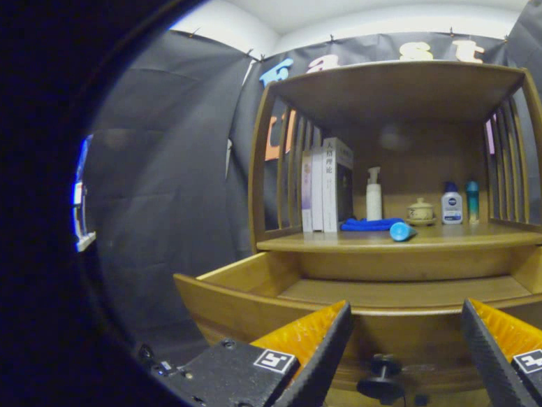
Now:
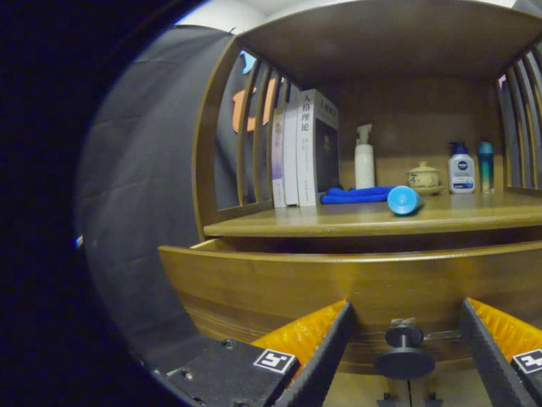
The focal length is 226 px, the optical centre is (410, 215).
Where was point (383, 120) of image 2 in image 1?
[389, 161]
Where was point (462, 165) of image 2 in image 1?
[451, 201]
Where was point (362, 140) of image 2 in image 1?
[372, 179]
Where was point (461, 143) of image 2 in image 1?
[452, 182]
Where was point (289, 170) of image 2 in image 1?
[316, 204]
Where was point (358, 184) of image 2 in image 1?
[369, 216]
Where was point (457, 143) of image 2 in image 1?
[449, 182]
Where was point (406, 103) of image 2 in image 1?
[408, 148]
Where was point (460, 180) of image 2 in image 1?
[450, 213]
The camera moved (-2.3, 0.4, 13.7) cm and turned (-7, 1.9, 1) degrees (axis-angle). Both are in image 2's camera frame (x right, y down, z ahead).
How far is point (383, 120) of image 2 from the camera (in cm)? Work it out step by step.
Match in image 1: (389, 161)
Lens distortion: too large to triangulate
Depth by eye ≈ 49.7 cm
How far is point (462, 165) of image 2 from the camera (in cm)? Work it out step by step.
Match in image 1: (451, 201)
Lens distortion: too large to triangulate
Depth by eye ≈ 49.0 cm
